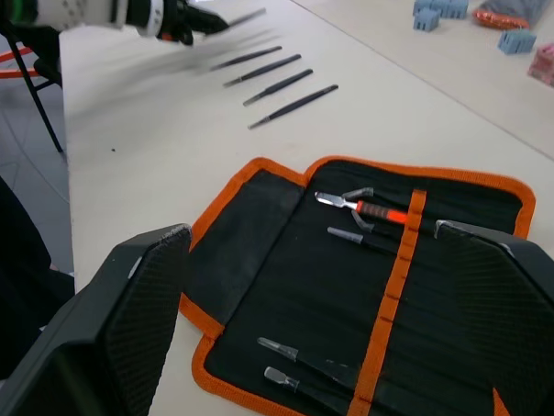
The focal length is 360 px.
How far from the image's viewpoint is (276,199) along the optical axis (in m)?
0.292

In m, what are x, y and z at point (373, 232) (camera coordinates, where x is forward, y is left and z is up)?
(0.260, -0.070, -0.018)

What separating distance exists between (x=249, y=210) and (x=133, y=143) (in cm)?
16.2

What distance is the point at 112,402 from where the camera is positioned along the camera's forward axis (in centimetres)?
6.1

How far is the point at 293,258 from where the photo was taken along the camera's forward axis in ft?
0.830

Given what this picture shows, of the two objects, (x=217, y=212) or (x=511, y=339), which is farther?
(x=217, y=212)

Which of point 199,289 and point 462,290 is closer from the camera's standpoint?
point 462,290

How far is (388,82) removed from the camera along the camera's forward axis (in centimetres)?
41.9

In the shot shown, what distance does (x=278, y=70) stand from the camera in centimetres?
45.6

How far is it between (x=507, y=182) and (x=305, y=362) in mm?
195

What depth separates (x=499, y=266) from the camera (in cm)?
7.3

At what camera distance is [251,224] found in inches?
10.86

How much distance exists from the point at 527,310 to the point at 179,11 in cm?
46.0

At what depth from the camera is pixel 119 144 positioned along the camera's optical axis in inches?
14.45

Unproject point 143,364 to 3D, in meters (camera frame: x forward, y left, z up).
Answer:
(0.069, 0.026, -0.030)

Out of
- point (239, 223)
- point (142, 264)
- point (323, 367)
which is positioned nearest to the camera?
point (142, 264)

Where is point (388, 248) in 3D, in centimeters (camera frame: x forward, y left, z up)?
(24.9, -7.7, -2.8)

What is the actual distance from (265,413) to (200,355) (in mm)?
51

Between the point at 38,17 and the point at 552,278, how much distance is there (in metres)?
0.444

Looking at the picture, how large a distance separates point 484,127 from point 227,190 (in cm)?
25.4

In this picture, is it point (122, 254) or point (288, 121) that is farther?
point (288, 121)

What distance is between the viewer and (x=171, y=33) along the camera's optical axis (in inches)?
17.07

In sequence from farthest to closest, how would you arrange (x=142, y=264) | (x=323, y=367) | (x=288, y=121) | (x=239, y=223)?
(x=288, y=121)
(x=239, y=223)
(x=323, y=367)
(x=142, y=264)
